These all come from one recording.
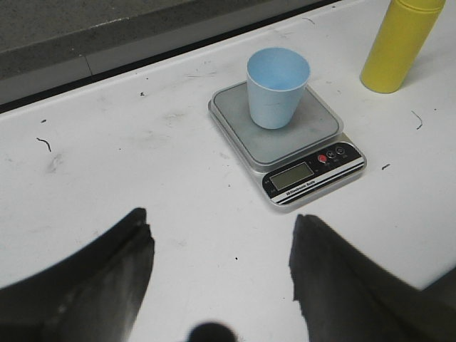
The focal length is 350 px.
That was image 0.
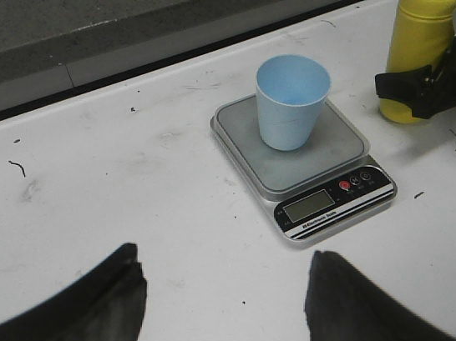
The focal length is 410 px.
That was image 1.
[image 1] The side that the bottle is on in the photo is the right.
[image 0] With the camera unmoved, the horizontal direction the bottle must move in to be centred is left.
